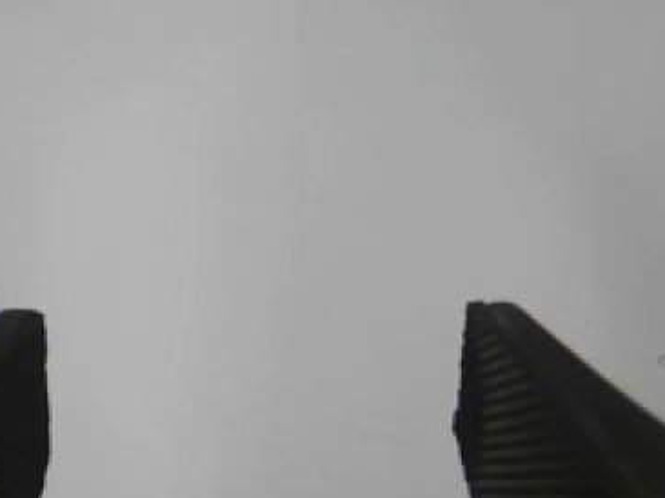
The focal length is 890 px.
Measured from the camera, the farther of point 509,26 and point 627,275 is point 509,26.
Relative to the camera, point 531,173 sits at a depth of 17.2 in.
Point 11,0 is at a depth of 18.4 in.
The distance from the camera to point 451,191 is 16.8 in.
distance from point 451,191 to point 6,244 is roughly 8.1 in
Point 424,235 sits 16.3 in from the camera.
